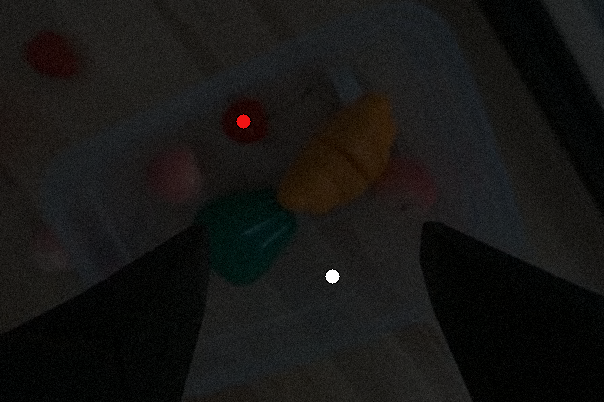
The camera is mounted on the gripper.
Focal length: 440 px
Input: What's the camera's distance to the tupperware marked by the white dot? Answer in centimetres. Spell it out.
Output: twenty-seven centimetres
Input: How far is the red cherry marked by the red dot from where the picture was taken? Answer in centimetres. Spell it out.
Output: twenty-three centimetres
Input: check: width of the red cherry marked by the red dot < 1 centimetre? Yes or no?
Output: no
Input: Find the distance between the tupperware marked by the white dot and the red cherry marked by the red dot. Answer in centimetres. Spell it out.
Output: eleven centimetres
